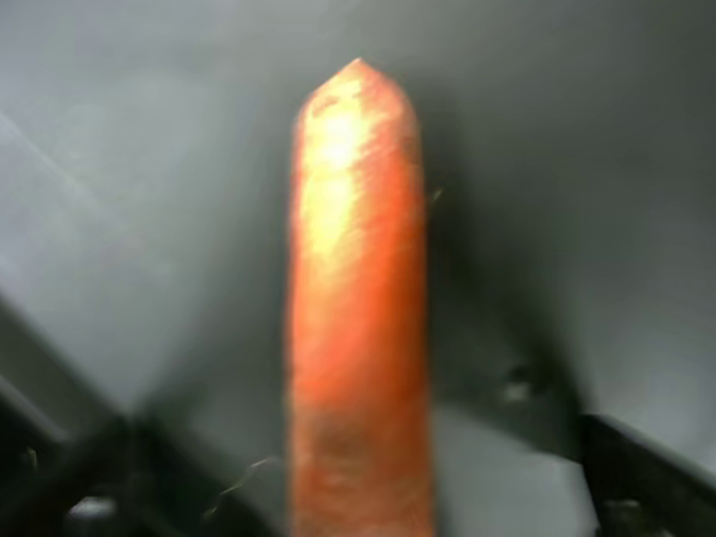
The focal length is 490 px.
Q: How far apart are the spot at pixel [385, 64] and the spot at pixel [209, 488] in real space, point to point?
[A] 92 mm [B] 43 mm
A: [A] 92 mm
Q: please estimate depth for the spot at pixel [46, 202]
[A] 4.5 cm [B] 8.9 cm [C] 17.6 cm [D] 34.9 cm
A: [B] 8.9 cm
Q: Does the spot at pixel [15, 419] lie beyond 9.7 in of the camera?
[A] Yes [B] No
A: [B] No
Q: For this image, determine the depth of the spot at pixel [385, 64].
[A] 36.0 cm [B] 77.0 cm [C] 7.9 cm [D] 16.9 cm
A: [C] 7.9 cm
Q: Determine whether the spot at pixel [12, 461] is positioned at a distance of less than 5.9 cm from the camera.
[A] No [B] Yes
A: [A] No
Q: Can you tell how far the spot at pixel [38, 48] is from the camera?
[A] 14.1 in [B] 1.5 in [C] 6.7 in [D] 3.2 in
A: [D] 3.2 in
